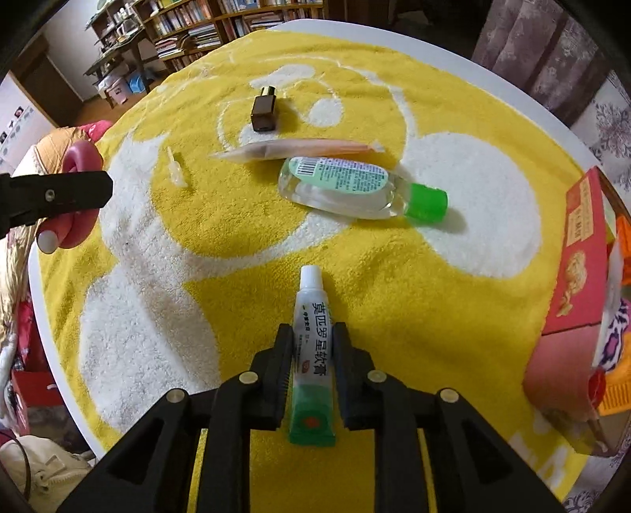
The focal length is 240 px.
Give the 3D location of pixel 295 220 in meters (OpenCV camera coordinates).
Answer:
(-0.012, -0.030, 0.153)

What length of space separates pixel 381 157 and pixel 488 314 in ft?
0.444

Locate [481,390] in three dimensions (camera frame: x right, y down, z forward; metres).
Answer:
(0.102, 0.076, 0.108)

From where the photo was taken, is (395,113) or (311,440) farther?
(395,113)

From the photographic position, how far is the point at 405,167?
0.537 ft

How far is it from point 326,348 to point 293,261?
58 millimetres

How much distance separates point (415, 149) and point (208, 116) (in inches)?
8.00

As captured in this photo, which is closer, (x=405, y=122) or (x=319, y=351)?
(x=319, y=351)

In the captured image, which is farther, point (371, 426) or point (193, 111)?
point (193, 111)

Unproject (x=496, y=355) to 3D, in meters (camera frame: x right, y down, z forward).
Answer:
(0.116, 0.057, 0.115)

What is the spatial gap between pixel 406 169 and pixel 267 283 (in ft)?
0.422

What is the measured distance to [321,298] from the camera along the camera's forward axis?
12.1 cm

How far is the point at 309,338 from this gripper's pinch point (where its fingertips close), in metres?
0.017

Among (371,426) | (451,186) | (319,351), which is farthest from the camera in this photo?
(451,186)

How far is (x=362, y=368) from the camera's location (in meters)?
0.087

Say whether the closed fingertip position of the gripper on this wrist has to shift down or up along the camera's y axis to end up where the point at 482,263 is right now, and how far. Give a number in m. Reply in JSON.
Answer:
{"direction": "up", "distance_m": 0.039}

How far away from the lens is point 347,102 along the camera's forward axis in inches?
7.61

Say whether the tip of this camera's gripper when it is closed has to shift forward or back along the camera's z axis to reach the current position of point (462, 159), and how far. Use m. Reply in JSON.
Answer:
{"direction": "forward", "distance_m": 0.034}

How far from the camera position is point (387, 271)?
139 mm

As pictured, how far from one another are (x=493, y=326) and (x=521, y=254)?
0.212ft

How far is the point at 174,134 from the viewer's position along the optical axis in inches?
7.69

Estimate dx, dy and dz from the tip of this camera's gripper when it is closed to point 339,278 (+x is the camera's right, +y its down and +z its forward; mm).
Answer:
(13, -30, 8)

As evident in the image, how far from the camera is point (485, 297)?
12.9cm

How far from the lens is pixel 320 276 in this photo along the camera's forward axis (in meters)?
0.134

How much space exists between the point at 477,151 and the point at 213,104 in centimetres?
27.1

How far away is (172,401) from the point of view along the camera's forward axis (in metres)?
0.063

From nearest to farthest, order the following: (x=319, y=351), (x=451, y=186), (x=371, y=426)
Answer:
(x=371, y=426) < (x=319, y=351) < (x=451, y=186)
